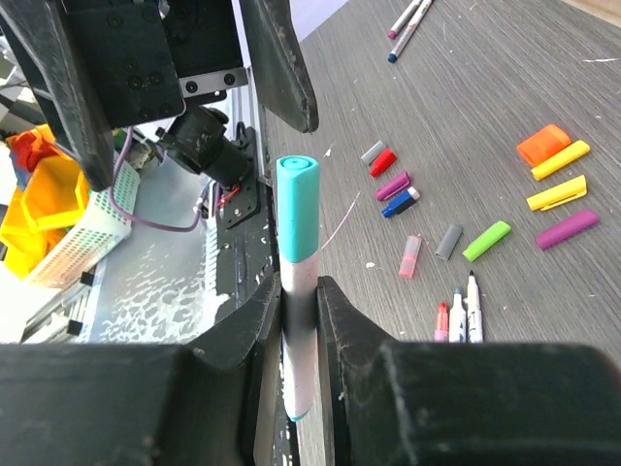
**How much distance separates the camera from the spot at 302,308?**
0.128 metres

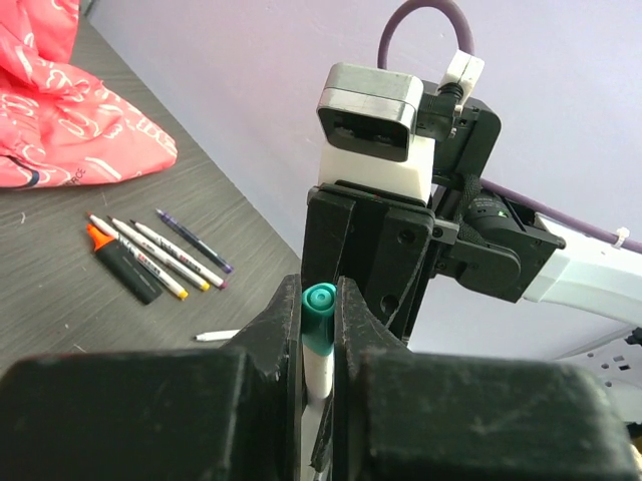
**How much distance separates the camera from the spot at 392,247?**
0.186 metres

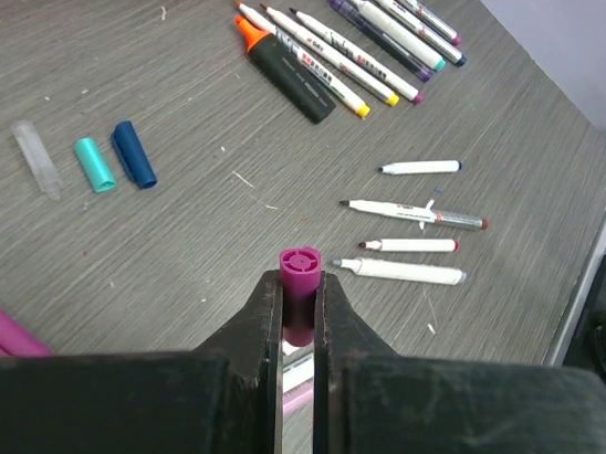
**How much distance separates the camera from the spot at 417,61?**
0.396 metres

